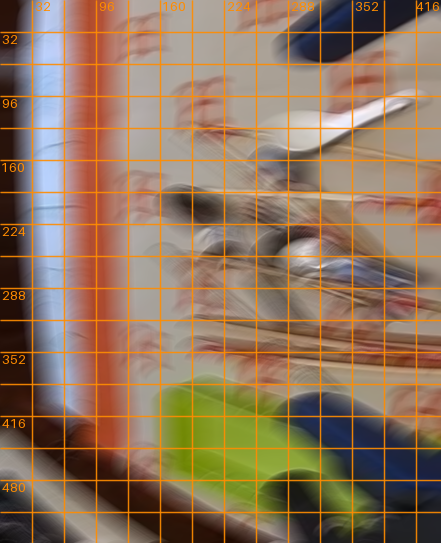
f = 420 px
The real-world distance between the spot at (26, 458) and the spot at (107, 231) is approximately 43.9 cm.
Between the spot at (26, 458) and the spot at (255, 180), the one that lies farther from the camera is the spot at (26, 458).
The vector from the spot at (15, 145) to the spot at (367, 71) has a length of 89.4 cm.
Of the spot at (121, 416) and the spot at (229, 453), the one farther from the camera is the spot at (121, 416).
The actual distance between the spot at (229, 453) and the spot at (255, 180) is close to 29.2 cm.
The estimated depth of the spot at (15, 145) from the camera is 89.8 cm.
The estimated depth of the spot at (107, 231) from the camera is 46.7 cm.
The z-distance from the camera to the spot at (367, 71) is 27.5 cm.
